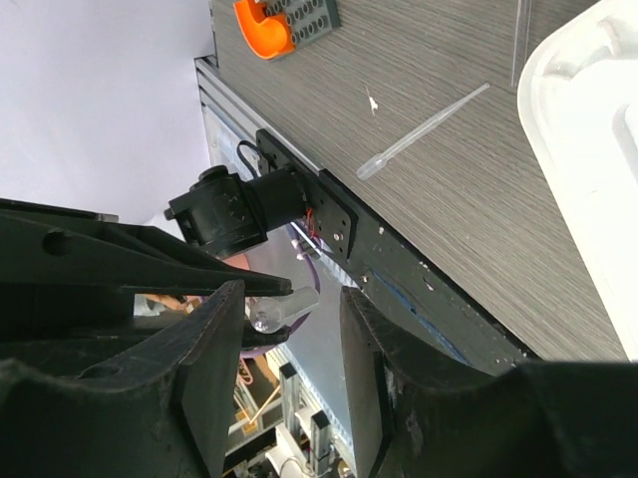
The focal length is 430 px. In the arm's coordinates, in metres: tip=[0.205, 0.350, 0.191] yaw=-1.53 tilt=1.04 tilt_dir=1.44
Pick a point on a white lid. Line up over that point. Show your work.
White lid: pixel (620, 75)
Going straight down, the gripper lands at: (584, 160)
Error right in the image ≈ -0.002 m
Error up in the image ≈ 0.042 m
Image right, in the arm's axes = (cos(yaw), sin(yaw)) = (cos(-1.53), sin(-1.53)) = (0.041, -0.999)
Image up, in the arm's axes = (-sin(yaw), cos(yaw)) = (0.999, 0.041)
Move = error right * image right + error up * image up = -0.002 * (0.041, -0.999) + 0.042 * (0.999, 0.041) = (0.042, 0.004) m
New position = tip + move = (0.205, 0.350) + (0.042, 0.004) = (0.247, 0.354) m
Distance to move = sqrt(0.042^2 + 0.004^2) = 0.042 m
Lined up already (within 0.02 m)? 0.042 >= 0.02, so no
